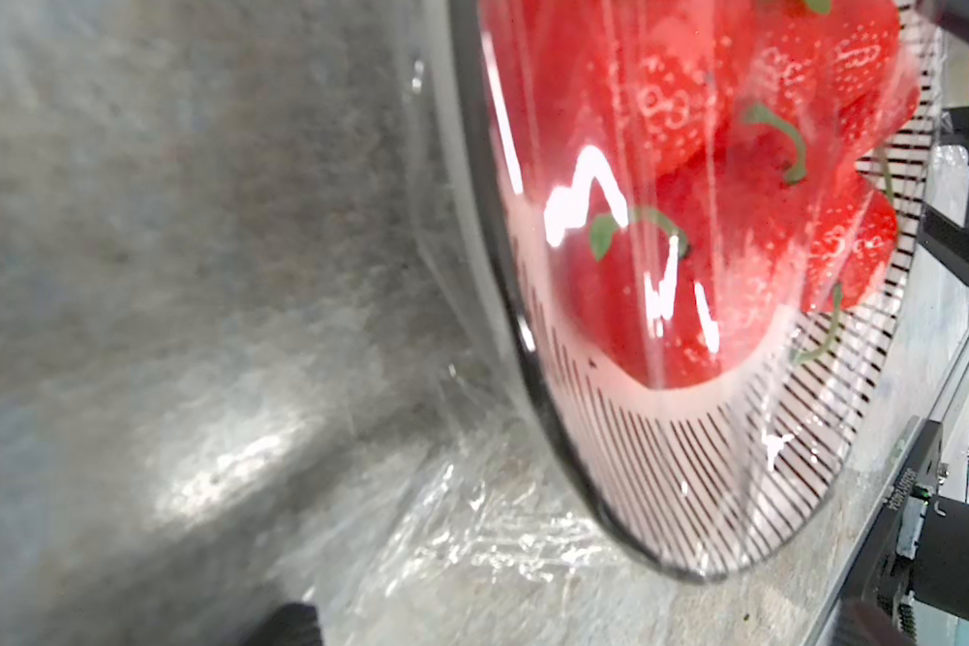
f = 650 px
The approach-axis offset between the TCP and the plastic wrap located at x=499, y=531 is 0.028 meters.
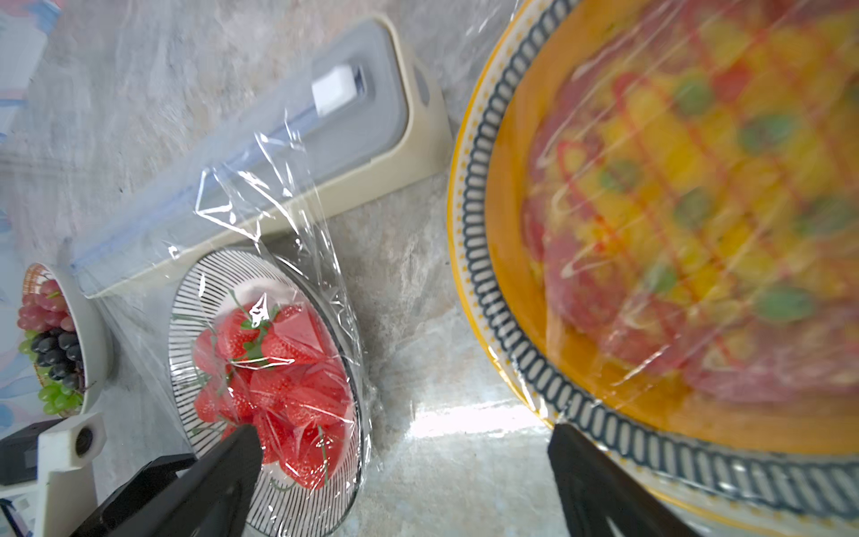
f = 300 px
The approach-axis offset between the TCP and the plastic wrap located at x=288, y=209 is 0.104 meters.
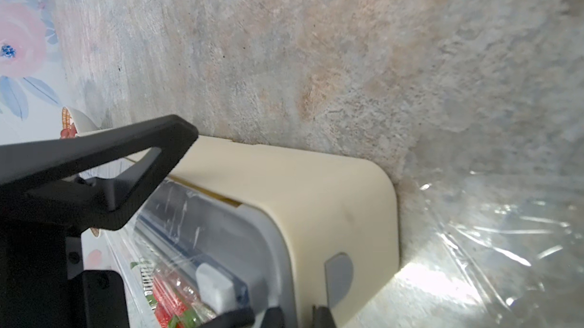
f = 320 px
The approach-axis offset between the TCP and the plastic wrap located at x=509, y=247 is 0.017 meters.
